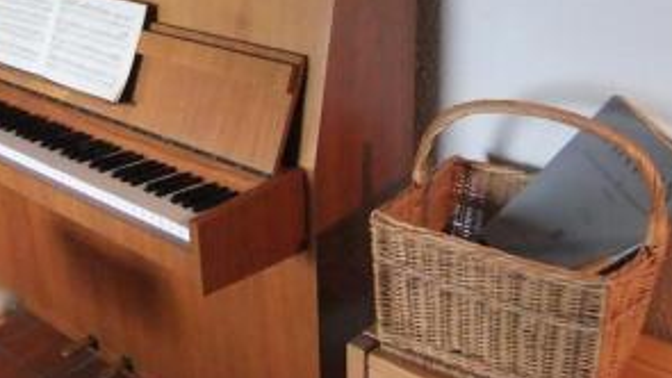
Farther one, the wicker basket near (504, 288) or pixel (119, 48)?
Answer:
Pixel (119, 48)
Is distance camera to pixel (333, 117) smaller than 200 centimetres? Return a boolean.
Answer:
False
Tell me the distance between the camera and the piano keyboard near (58, 153). No need to be exact. Spell it out.
Answer:
Two hundred ninety-six centimetres
